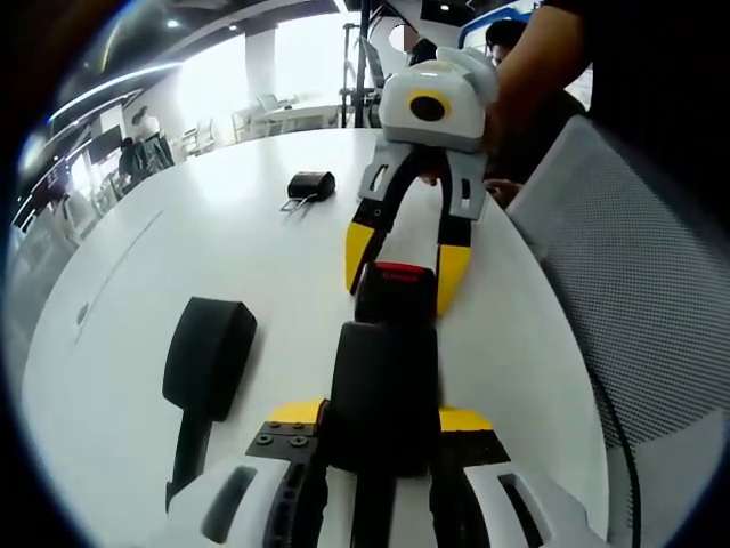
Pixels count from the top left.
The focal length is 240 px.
Looking through the camera, point (327, 250) is about 8.1 inches away.
Looking through the camera, point (192, 153) is about 95.4 inches away.
Looking through the camera, point (268, 335) is about 5.9 inches away.
Looking through the camera, point (188, 194) is about 12.7 inches away.
Looking through the camera, point (265, 395) is about 4.9 inches away.
